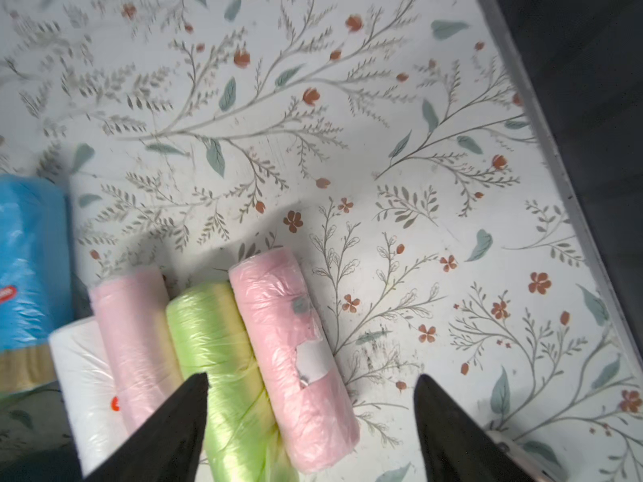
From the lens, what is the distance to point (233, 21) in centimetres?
25.1

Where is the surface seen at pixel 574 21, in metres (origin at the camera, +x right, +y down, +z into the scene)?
(0.205, -0.165, 0.223)

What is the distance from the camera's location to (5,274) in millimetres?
194

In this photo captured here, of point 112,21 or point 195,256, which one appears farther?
point 112,21

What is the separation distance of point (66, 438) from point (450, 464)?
1.004 ft

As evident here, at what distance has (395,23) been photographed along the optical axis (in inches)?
9.53

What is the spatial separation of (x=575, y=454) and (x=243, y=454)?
23.4 centimetres

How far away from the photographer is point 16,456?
0.732 ft

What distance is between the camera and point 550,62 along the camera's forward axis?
0.767 feet

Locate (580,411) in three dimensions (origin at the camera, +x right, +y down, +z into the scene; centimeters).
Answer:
(18.8, 11.5, 20.5)

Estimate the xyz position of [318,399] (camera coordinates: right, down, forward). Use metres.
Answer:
(-0.003, 0.093, 0.172)

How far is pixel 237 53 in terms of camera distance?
24.7cm

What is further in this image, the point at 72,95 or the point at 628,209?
the point at 72,95

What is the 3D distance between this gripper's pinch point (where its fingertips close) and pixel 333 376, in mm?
93

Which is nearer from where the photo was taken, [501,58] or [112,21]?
[501,58]

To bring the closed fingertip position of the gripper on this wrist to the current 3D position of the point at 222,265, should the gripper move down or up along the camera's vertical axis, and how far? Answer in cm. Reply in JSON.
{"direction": "up", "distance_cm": 3.0}

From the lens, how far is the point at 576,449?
0.663 ft

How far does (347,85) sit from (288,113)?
2.23 inches

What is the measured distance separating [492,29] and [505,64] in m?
0.03

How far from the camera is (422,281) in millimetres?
220

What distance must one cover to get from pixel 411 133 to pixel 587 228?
15.3cm

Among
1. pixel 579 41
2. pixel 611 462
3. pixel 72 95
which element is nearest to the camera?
pixel 611 462

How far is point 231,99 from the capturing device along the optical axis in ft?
0.80

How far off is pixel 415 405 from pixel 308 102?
22.5cm

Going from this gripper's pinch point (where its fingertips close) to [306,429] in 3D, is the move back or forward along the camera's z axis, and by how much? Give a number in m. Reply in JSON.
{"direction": "forward", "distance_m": 0.074}

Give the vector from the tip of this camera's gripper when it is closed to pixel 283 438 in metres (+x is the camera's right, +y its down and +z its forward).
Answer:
(-0.023, 0.072, 0.083)

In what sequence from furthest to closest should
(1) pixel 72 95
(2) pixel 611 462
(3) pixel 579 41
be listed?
(1) pixel 72 95 → (3) pixel 579 41 → (2) pixel 611 462
